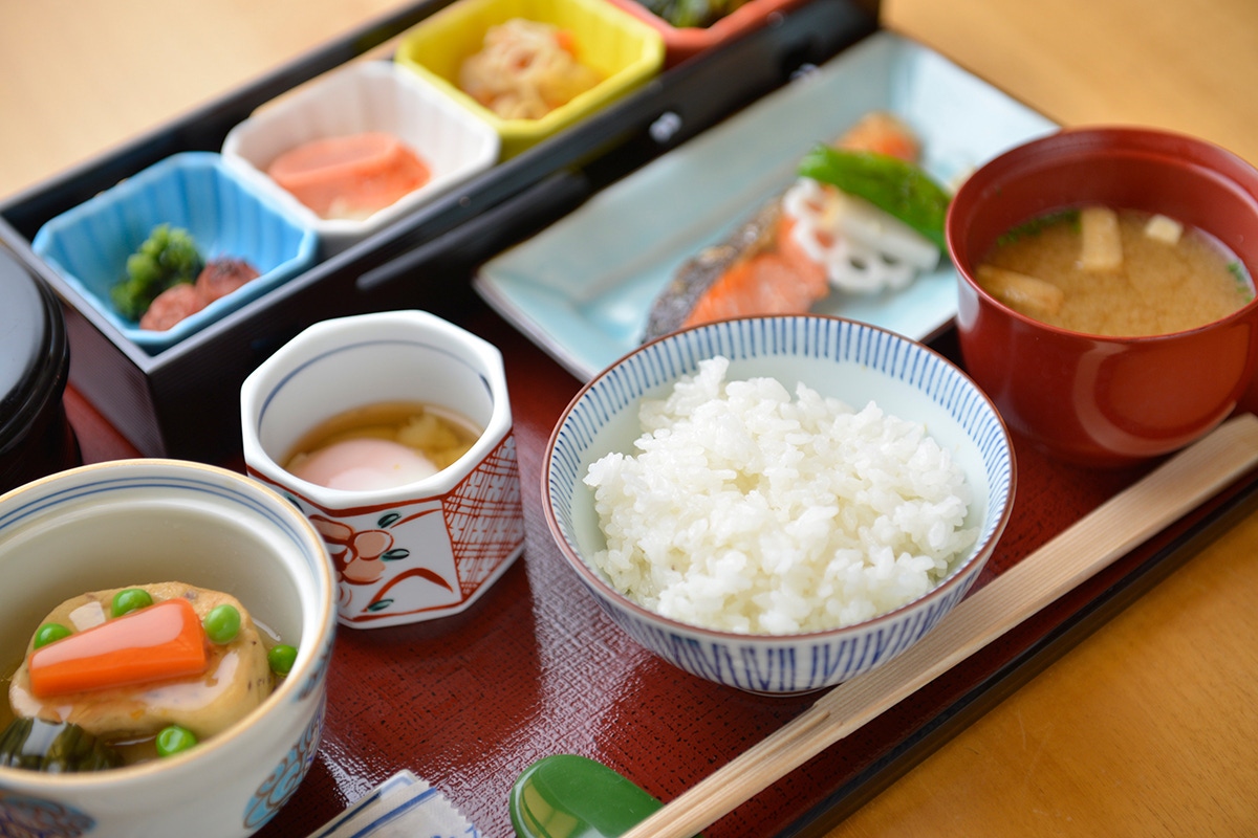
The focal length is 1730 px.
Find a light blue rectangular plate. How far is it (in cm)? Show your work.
Location: (730, 182)
Edge pixels: (498, 308), (996, 92)
Size in the image = sqrt((996 - 498)**2 + (308 - 92)**2) = 543 px
True size ~ 17.3 cm
Depth = focal length * true size / size in the image = 1730 * 17.3 / 543 = 55.1 cm
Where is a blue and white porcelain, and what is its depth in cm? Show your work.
Location: (832, 376)
Edge pixels: (546, 515), (1011, 447)
Size in the image = sqrt((1011 - 546)**2 + (515 - 447)**2) = 470 px
True size ~ 11.2 cm
Depth = focal length * true size / size in the image = 1730 * 11.2 / 470 = 41.2 cm
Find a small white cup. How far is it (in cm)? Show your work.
Location: (411, 517)
Edge pixels: (333, 320), (459, 611)
Size in the image = sqrt((459 - 333)**2 + (611 - 320)**2) = 317 px
True size ~ 7.7 cm
Depth = focal length * true size / size in the image = 1730 * 7.7 / 317 = 42.0 cm
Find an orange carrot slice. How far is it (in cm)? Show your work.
Location: (124, 651)
Edge pixels: (30, 675), (203, 631)
Size in the image = sqrt((203 - 30)**2 + (675 - 631)**2) = 179 px
True size ~ 3.7 cm
Depth = focal length * true size / size in the image = 1730 * 3.7 / 179 = 35.8 cm
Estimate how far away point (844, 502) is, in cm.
40.3
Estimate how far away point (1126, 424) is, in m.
0.429
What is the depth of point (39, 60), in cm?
62.7
